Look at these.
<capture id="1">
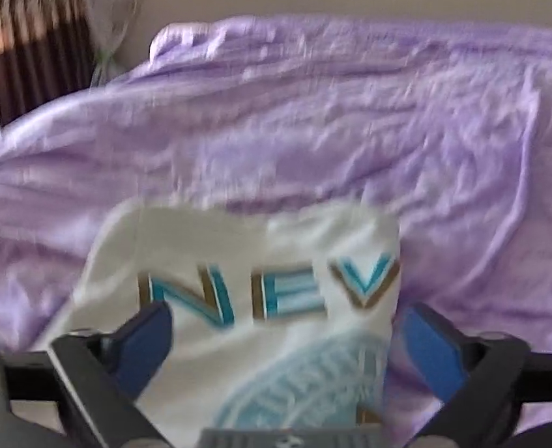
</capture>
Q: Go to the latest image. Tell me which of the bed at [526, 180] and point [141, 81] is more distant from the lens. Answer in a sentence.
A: That would be point [141, 81].
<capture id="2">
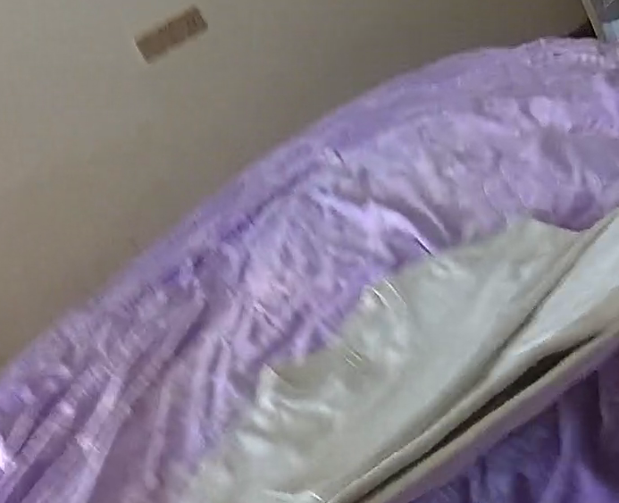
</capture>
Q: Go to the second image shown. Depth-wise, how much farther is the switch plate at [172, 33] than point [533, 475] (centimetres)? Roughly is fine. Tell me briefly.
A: Something like 171 cm.
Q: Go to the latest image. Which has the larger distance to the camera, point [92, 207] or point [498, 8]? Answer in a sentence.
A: The more distant is point [498, 8].
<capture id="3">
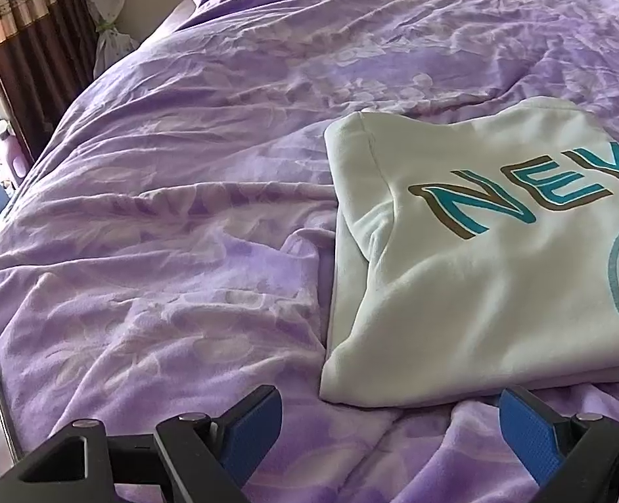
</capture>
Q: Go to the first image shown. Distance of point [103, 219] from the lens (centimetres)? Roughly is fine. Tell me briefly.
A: Estimated at 52 cm.
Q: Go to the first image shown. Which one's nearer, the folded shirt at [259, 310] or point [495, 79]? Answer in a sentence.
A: I'd say the folded shirt at [259, 310].
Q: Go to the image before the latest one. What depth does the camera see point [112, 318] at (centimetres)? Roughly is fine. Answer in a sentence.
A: It's 117 cm away.
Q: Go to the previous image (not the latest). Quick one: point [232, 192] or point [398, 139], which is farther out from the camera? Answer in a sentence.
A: It would be point [232, 192].
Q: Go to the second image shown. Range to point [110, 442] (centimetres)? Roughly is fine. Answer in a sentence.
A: It's about 75 cm away.
